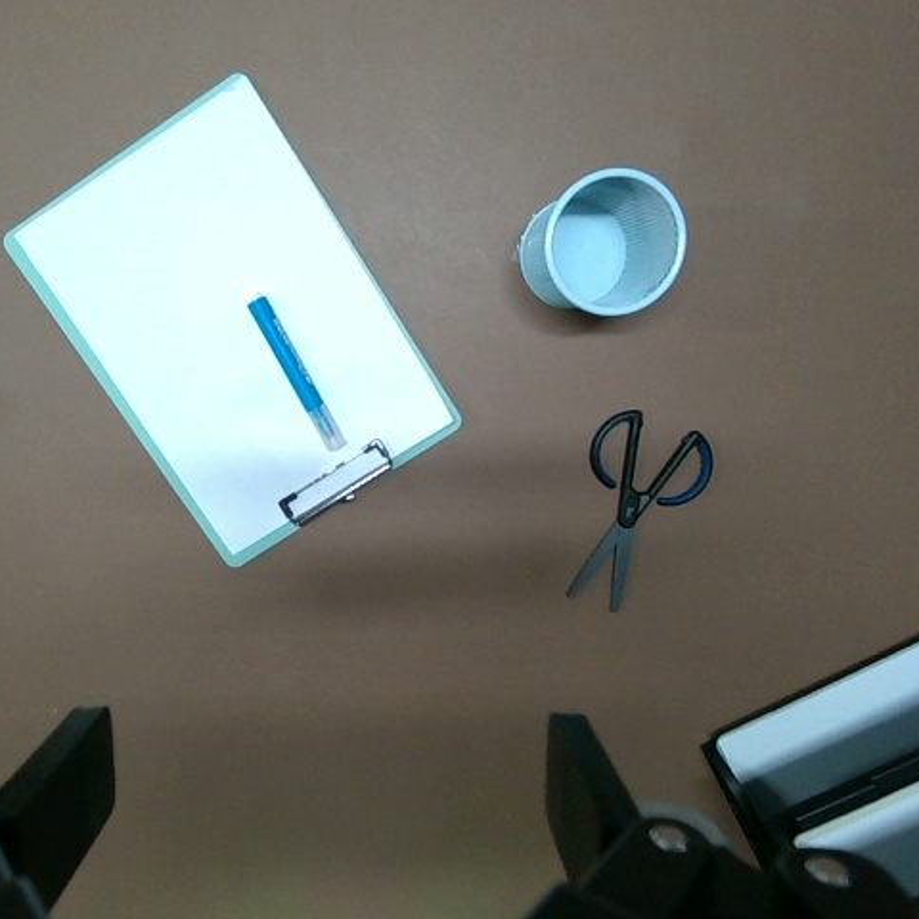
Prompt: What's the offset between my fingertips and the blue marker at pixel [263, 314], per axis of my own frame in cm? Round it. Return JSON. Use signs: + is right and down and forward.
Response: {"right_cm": -8, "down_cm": -12, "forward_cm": 41}

